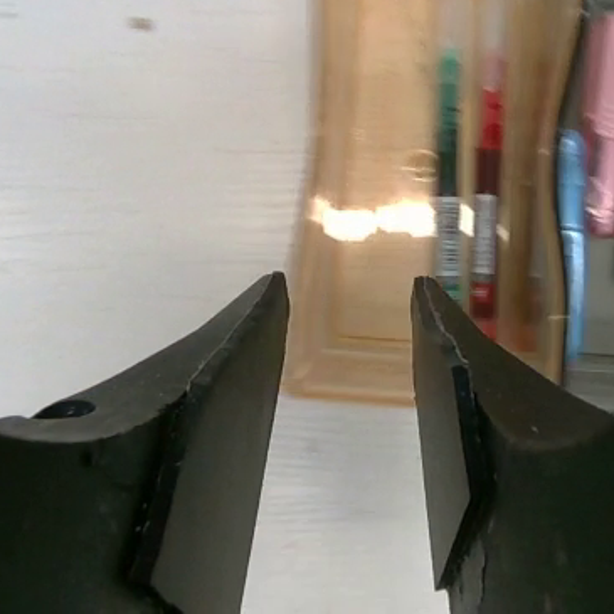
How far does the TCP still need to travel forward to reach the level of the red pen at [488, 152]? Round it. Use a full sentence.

In the gripper's forward direction, the gap from the tips to the red pen at [488, 152] measures 10 centimetres.

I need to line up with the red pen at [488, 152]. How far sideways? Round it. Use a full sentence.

I need to move sideways to line up with the red pen at [488, 152], and the move is 5 centimetres right.

